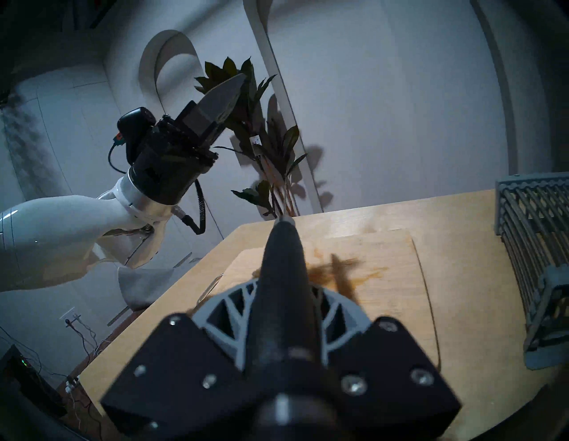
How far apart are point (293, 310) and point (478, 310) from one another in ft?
0.84

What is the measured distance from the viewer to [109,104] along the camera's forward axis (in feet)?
6.35

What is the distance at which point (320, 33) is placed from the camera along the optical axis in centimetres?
123.9

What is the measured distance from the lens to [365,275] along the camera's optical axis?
299mm

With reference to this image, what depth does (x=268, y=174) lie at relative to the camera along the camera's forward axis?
5.171ft

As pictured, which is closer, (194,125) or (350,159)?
(194,125)

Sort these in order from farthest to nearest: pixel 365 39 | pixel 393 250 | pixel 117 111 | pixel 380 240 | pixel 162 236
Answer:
pixel 117 111 → pixel 365 39 → pixel 380 240 → pixel 393 250 → pixel 162 236

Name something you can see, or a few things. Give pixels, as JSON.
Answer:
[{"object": "handle", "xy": [283, 261]}]

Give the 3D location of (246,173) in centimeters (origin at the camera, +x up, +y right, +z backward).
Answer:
(38.9, -29.3, -176.9)

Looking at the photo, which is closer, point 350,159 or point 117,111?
point 350,159

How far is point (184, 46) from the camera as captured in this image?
1629 mm

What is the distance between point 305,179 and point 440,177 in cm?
89.0

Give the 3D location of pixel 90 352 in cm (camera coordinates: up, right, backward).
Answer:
(-118.4, -172.0, -153.4)

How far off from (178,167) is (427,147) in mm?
1392

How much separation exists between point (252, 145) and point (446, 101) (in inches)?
45.84

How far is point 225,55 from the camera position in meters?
1.38

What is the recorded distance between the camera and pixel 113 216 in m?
0.24

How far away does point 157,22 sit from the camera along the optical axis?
142.4cm
